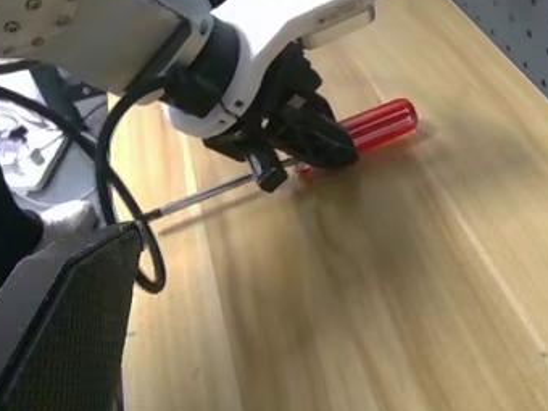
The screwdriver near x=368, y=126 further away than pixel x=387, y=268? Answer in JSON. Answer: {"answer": true}
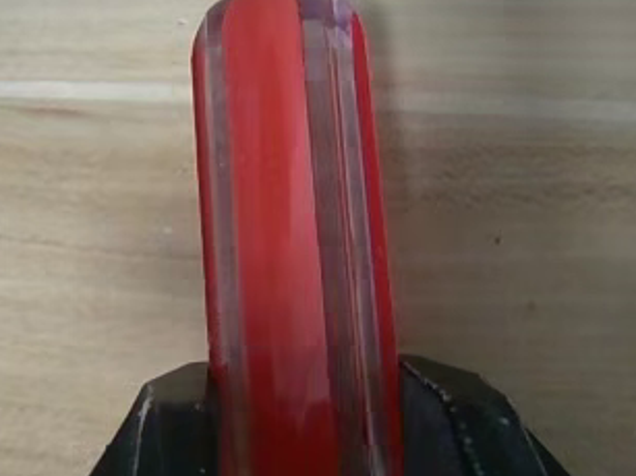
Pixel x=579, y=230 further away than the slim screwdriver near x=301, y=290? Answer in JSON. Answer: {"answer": true}
